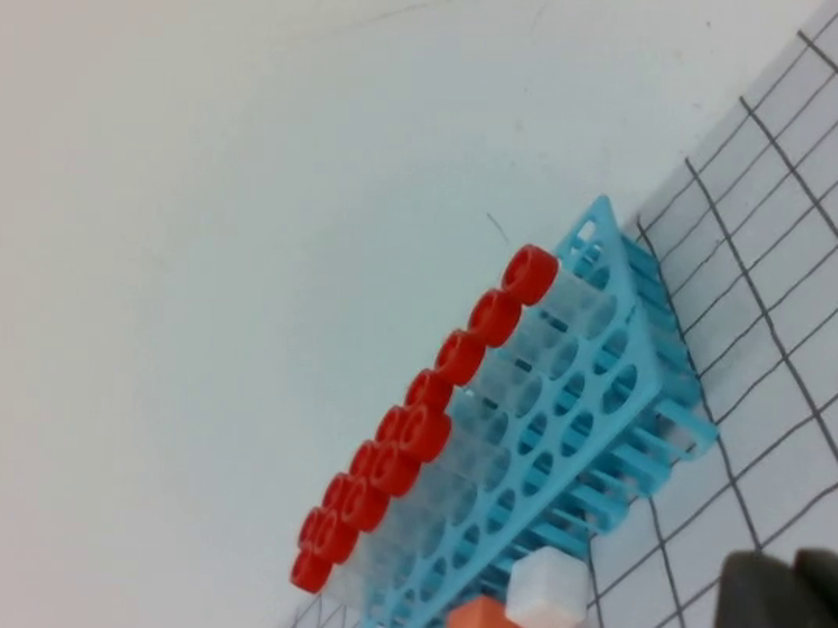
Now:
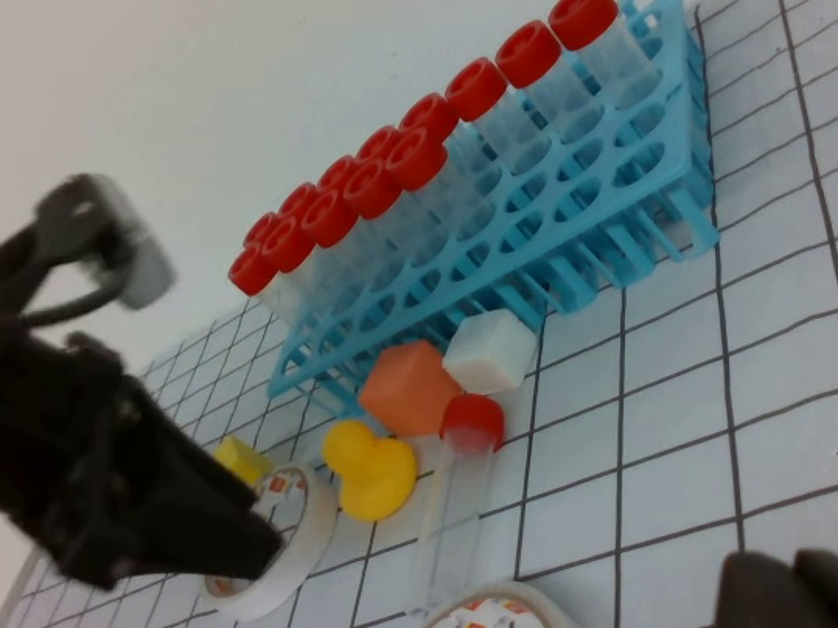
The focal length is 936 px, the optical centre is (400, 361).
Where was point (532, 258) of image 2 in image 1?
[555, 495]
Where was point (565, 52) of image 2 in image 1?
[525, 307]
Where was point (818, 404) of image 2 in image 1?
out of view
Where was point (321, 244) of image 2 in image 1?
[364, 530]
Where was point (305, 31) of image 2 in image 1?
[307, 334]
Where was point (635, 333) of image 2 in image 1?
[673, 541]
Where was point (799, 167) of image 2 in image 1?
[767, 348]
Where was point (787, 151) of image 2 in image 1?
[752, 335]
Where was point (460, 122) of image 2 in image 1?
[455, 387]
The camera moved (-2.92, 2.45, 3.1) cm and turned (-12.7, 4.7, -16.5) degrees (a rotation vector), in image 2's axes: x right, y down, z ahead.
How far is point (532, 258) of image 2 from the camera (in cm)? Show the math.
Match in image 1: (555, 495)
Lens distortion: small
Corrected for the turn = (555, 495) rotated by (12.7, -4.7, 16.5) degrees = (462, 316)
Parallax in x = 462 - 532 = -70 px
Pixels from centre = 462 - 400 = 62 px
Depth = (focal length × move right - pixels from centre × move ahead) / parallax = (936 × (-2.92) - 62 × 3.1) / (-70) = (-2733.12 - 192.2) / (-70) = -2925.32 / (-70) = 41.8 cm
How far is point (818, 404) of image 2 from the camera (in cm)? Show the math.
Match in image 1: out of view, so can't triangulate
Depth ≈ 31.8 cm
